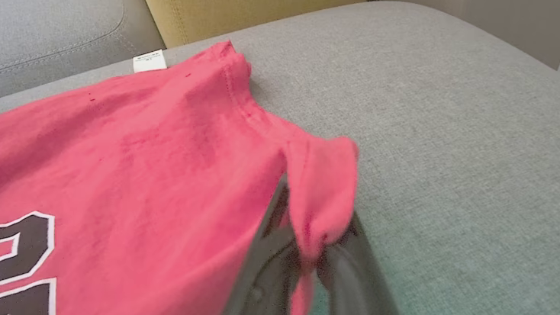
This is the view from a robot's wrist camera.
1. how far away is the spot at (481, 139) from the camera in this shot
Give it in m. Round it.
0.22 m.
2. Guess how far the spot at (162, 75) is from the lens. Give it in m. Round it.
0.30 m.
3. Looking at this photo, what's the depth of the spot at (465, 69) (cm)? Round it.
28 cm.
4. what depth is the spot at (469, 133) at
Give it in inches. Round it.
9 in.
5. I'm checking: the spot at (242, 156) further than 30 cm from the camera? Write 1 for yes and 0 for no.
0
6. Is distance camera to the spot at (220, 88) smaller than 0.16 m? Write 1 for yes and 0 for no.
0
